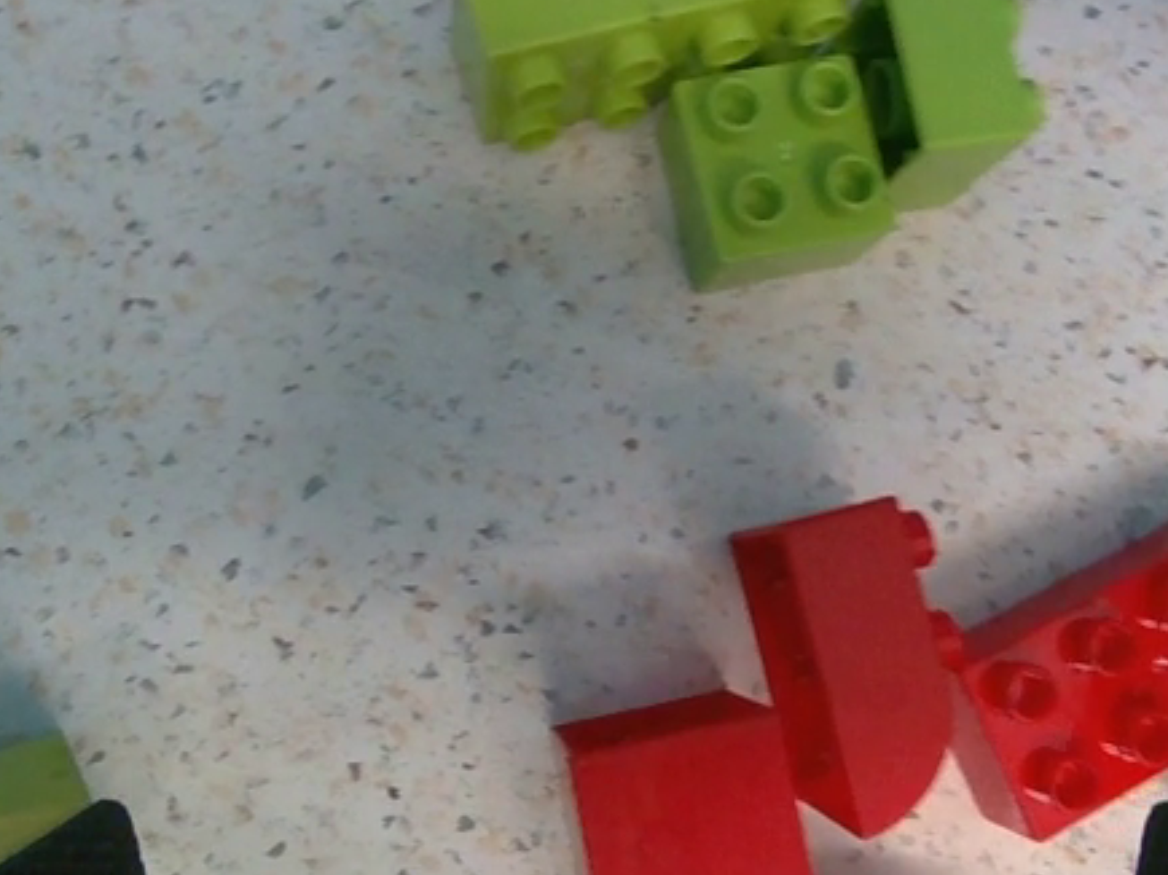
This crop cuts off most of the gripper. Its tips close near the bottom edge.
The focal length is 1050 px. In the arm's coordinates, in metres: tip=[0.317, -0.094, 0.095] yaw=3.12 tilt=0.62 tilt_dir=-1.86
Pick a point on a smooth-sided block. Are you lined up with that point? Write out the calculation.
Smooth-sided block: at (683, 785)
Where the gripper would land if it went straight down: (571, 774)
Offset right in the image ≈ 0.015 m
Offset up in the image ≈ -0.002 m
Image right, in the arm's axes = (cos(yaw), sin(yaw)) = (cos(3.12), sin(3.12)) = (-1.000, 0.022)
Image up, in the arm's axes = (-sin(yaw), cos(yaw)) = (-0.022, -1.000)
Move = offset right × image right + offset up × image up = 0.015 × (-1.000, 0.022) + (-0.002) × (-0.022, -1.000) = (-0.015, 0.002) m
Target = tip + move = (0.317, -0.094) + (-0.015, 0.002) = (0.302, -0.092) m
Length of the move = √((-0.015)² + 0.002²) = 0.015 m
Lined up (within 0.02 m)? 0.015 < 0.02, so yes
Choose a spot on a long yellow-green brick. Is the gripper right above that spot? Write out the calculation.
Long yellow-green brick: at (581, 12)
Where the gripper would land if it went straight down: (571, 774)
Offset right in the image ≈ 0.001 m
Offset up in the image ≈ 0.112 m
Image right, in the arm's axes = (cos(yaw), sin(yaw)) = (cos(3.12), sin(3.12)) = (-1.000, 0.022)
Image up, in the arm's axes = (-sin(yaw), cos(yaw)) = (-0.022, -1.000)
Move = offset right × image right + offset up × image up = 0.001 × (-1.000, 0.022) + 0.112 × (-0.022, -1.000) = (-0.003, -0.112) m
Target = tip + move = (0.317, -0.094) + (-0.003, -0.112) = (0.314, -0.206) m
Length of the move = √((-0.003)² + (-0.112)²) = 0.112 m
Lined up (within 0.02 m)? 0.112 ≥ 0.02, so no
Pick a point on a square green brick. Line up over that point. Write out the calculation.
Square green brick: at (771, 162)
Where the gripper would land if it went straight down: (571, 774)
Offset right in the image ≈ 0.033 m
Offset up in the image ≈ 0.096 m
Image right, in the arm's axes = (cos(yaw), sin(yaw)) = (cos(3.12), sin(3.12)) = (-1.000, 0.022)
Image up, in the arm's axes = (-sin(yaw), cos(yaw)) = (-0.022, -1.000)
Move = offset right × image right + offset up × image up = 0.033 × (-1.000, 0.022) + 0.096 × (-0.022, -1.000) = (-0.035, -0.095) m
Target = tip + move = (0.317, -0.094) + (-0.035, -0.095) = (0.282, -0.189) m
Length of the move = √((-0.035)² + (-0.095)²) = 0.101 m
Already lined up (within 0.02 m)? 0.101 ≥ 0.02, so no
